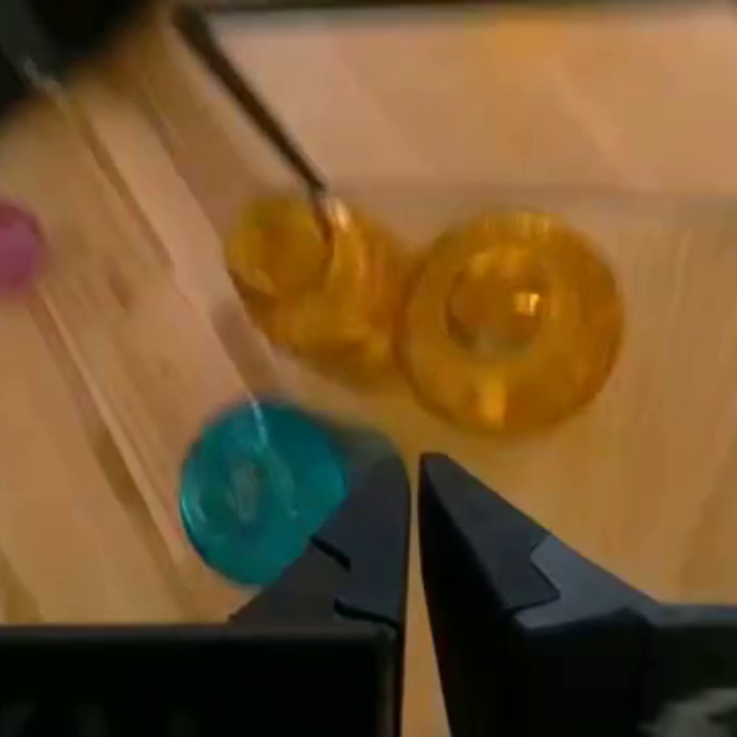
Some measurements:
Input: Camera distance of the yellow vase near (512,326)? Use a full sentence.
Output: The yellow vase near (512,326) appears at a camera distance of 188 mm.
Input: What would you say the width of the yellow vase near (512,326) is? Use a full sentence.
Output: The real-world width of the yellow vase near (512,326) is close to 66 mm.
